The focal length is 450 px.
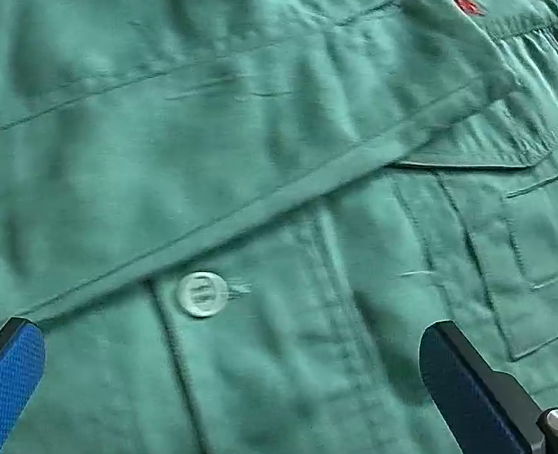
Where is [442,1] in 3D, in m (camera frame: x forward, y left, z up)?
(0.183, -0.080, 0.103)

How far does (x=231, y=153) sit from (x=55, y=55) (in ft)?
0.28

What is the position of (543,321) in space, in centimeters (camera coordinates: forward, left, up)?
(15.8, -10.8, -4.0)

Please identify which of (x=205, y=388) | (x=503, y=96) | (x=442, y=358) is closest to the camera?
(x=442, y=358)

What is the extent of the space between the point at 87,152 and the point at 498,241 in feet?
0.53

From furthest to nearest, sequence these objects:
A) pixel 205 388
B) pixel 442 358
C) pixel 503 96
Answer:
pixel 503 96
pixel 205 388
pixel 442 358

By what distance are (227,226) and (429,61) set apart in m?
0.11

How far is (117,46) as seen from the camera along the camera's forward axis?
16.4 centimetres

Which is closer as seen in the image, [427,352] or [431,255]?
[427,352]

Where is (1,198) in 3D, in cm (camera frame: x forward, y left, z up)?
(14.2, 10.1, 0.9)

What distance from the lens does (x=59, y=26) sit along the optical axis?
0.535 ft

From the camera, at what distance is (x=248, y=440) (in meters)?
0.13

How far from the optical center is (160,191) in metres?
0.15

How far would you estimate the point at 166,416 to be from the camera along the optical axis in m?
0.13

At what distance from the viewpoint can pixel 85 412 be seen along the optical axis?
12.7 cm

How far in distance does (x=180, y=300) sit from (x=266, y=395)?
0.04 meters

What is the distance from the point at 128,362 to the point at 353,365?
2.87 inches

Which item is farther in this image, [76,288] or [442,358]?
[76,288]

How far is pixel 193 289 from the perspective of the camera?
0.14 m

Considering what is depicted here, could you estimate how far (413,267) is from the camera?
6.16 inches

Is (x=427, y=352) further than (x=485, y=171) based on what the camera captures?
No

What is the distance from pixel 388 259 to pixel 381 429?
59 mm

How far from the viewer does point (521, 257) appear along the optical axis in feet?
0.54
